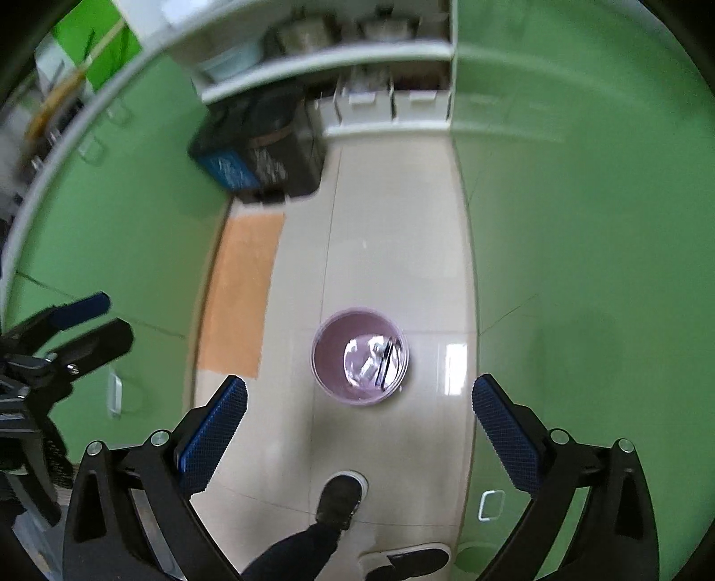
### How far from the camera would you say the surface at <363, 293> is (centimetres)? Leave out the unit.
62.3

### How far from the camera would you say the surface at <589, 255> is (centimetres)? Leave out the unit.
15.9

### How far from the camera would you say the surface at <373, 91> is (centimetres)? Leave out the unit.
63.1

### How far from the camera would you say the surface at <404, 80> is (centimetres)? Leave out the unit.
60.8

